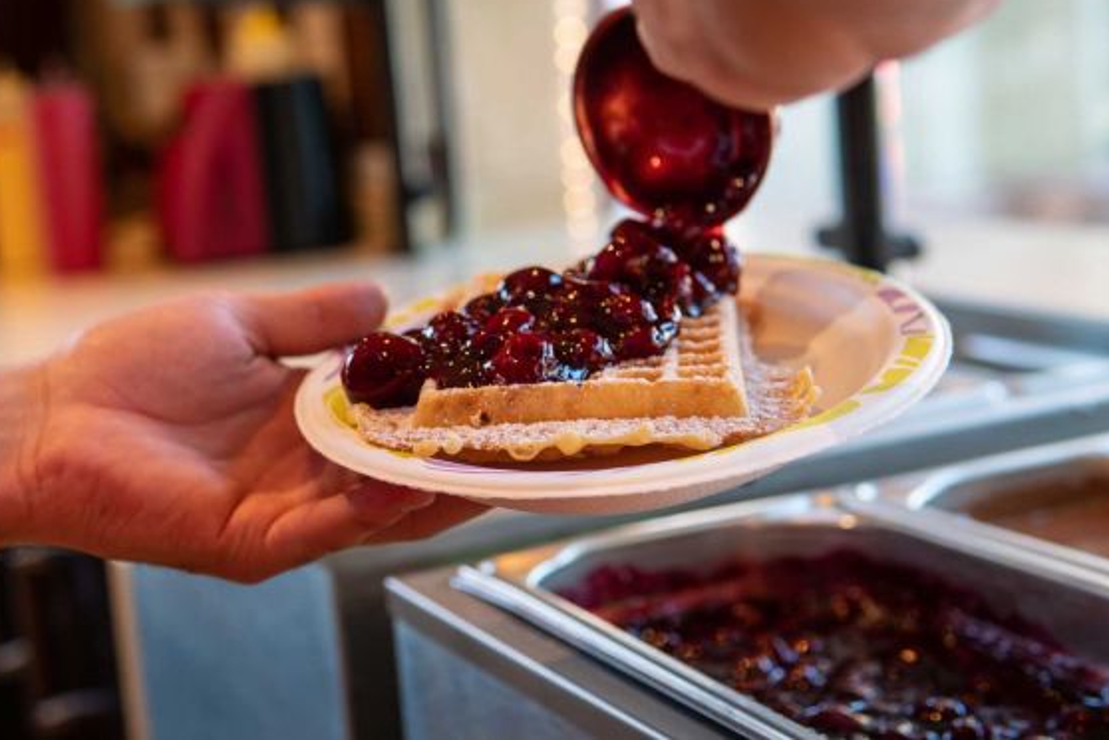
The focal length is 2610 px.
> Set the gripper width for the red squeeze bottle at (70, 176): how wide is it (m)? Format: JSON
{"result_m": 0.05}
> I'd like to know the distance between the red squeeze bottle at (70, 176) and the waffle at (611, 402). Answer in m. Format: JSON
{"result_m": 1.40}
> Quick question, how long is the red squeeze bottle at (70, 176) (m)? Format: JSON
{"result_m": 0.17}
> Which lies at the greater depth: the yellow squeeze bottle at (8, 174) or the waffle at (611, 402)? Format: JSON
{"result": "yellow squeeze bottle"}
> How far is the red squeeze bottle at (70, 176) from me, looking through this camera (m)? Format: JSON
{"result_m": 2.30}
